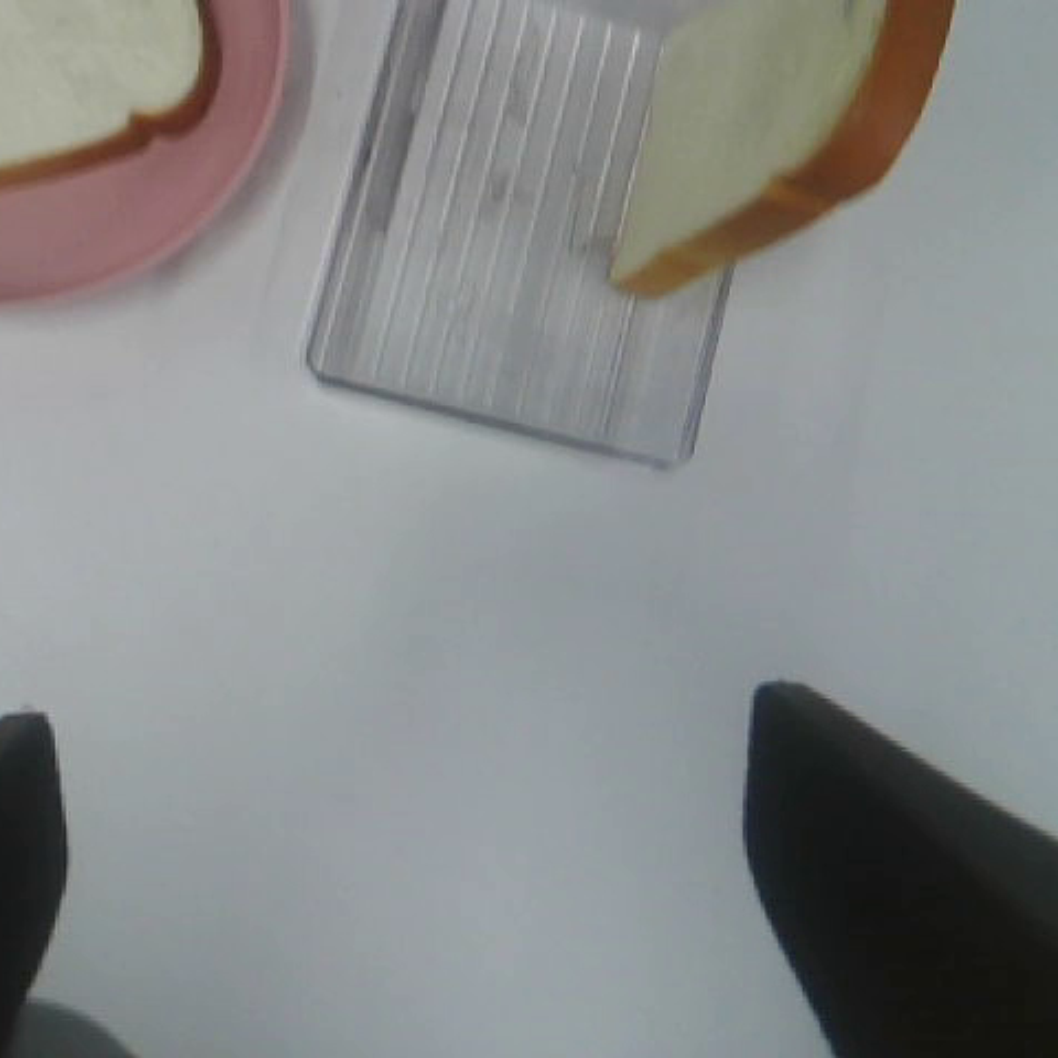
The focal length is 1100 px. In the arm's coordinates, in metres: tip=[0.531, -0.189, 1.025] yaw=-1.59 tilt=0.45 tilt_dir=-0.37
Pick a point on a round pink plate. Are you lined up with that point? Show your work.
Round pink plate: at (89, 225)
Spot straight below the gripper: (246, 624)
Error right in the image ≈ -0.056 m
Error up in the image ≈ 0.139 m
Image right, in the arm's axes = (cos(yaw), sin(yaw)) = (cos(-1.59), sin(-1.59)) = (-0.019, -1.000)
Image up, in the arm's axes = (-sin(yaw), cos(yaw)) = (1.000, -0.019)
Move = error right · image right + error up · image up = -0.056 · (-0.019, -1.000) + 0.139 · (1.000, -0.019) = (0.140, 0.053) m
Target = tip + move = (0.531, -0.189) + (0.140, 0.053) = (0.671, -0.136) m
Length of the move = √(0.140² + 0.053²) = 0.150 m
Lined up (within 0.02 m)? 0.150 ≥ 0.02, so no
